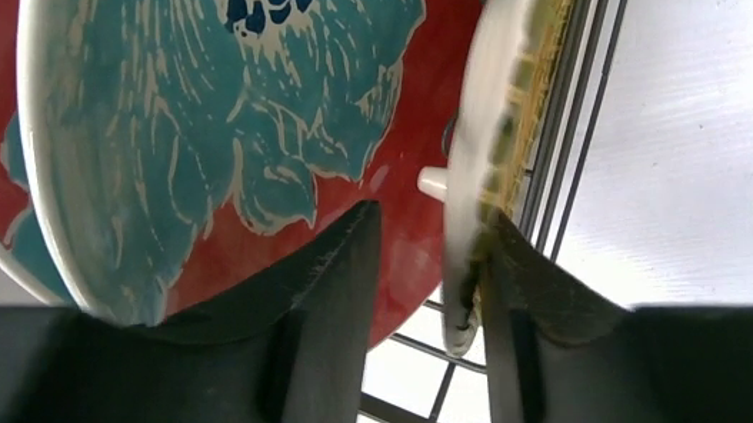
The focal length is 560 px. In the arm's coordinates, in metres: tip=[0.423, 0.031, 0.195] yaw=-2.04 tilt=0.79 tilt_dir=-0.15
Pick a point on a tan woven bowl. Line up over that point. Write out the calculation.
Tan woven bowl: at (489, 83)
Spot straight below the gripper: (533, 139)
Offset right in the picture ≈ 0.023 m (measured parallel to the ground, though from here the point appears left of the landing spot)
Offset up in the picture ≈ 0.035 m
Picture right, in the arm's axes = (cos(yaw), sin(yaw)) = (cos(-2.04), sin(-2.04)) = (-0.452, -0.892)
Picture up, in the arm's axes = (-sin(yaw), cos(yaw)) = (0.892, -0.452)
Move = offset right × picture right + offset up × picture up = 0.023 × (-0.452, -0.892) + 0.035 × (0.892, -0.452) = (0.021, -0.036) m
Target = tip + move = (0.423, 0.031) + (0.021, -0.036) = (0.444, -0.005) m
Distance to move = √(0.021² + (-0.036)²) = 0.042 m
Lined up before the move (within 0.02 m)? 0.042 ≥ 0.02, so no
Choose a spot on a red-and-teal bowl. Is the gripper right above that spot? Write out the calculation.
Red-and-teal bowl: at (212, 56)
Spot straight below the gripper: (533, 139)
Offset right in the picture ≈ -0.039 m
Offset up in the picture ≈ 0.041 m
Picture right, in the arm's axes = (cos(yaw), sin(yaw)) = (cos(-2.04), sin(-2.04)) = (-0.452, -0.892)
Picture up, in the arm's axes = (-sin(yaw), cos(yaw)) = (0.892, -0.452)
Move = offset right × picture right + offset up × picture up = -0.039 × (-0.452, -0.892) + 0.041 × (0.892, -0.452) = (0.054, 0.016) m
Target = tip + move = (0.423, 0.031) + (0.054, 0.016) = (0.477, 0.047) m
Distance to move = √(0.054² + 0.016²) = 0.056 m
Lined up (within 0.02 m)? 0.056 ≥ 0.02, so no
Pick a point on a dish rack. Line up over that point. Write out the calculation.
Dish rack: at (606, 15)
Spot straight below the gripper: (533, 139)
Offset right in the picture ≈ 0.038 m
Offset up in the picture ≈ 0.067 m
Picture right, in the arm's axes = (cos(yaw), sin(yaw)) = (cos(-2.04), sin(-2.04)) = (-0.452, -0.892)
Picture up, in the arm's axes = (-sin(yaw), cos(yaw)) = (0.892, -0.452)
Move = offset right × picture right + offset up × picture up = 0.038 × (-0.452, -0.892) + 0.067 × (0.892, -0.452) = (0.043, -0.064) m
Target = tip + move = (0.423, 0.031) + (0.043, -0.064) = (0.466, -0.033) m
Distance to move = √(0.043² + (-0.064)²) = 0.077 m
Lined up before the move (within 0.02 m)? 0.077 ≥ 0.02, so no
